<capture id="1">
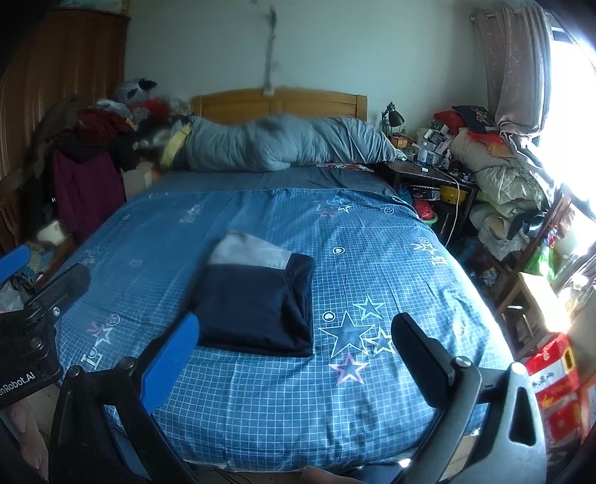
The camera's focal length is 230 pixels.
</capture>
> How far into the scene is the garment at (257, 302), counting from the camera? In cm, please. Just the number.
43.7
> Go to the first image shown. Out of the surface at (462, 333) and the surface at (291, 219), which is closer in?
surface at (462, 333)
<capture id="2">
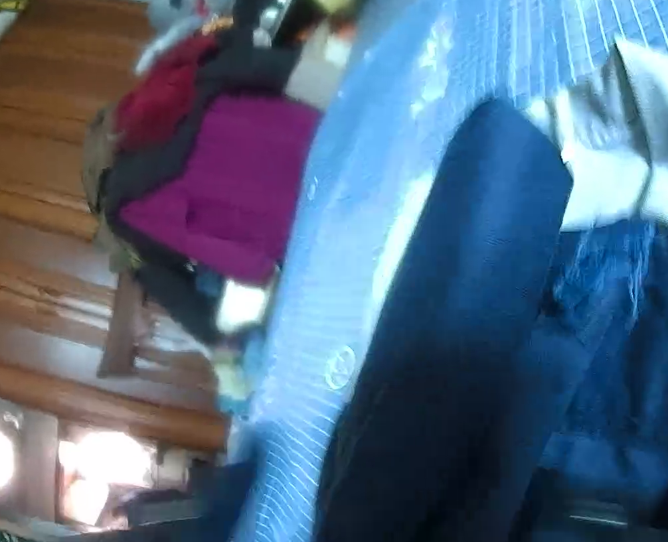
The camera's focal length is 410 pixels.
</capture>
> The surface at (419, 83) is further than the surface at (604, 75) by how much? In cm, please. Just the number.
23.5
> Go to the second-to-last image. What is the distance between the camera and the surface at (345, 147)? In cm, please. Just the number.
127.5
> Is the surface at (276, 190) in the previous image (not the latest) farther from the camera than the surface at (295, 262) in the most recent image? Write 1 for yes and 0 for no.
1
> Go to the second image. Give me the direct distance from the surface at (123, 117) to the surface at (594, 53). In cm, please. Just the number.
118.5
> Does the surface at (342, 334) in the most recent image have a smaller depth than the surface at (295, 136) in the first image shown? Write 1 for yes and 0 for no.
1
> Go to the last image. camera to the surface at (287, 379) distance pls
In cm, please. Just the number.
47.2
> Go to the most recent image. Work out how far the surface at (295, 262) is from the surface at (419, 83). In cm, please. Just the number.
33.2
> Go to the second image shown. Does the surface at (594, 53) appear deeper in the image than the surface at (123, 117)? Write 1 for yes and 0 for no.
0
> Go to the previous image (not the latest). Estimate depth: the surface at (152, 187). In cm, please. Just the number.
107.0
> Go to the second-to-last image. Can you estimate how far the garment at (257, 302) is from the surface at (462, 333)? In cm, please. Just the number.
46.5
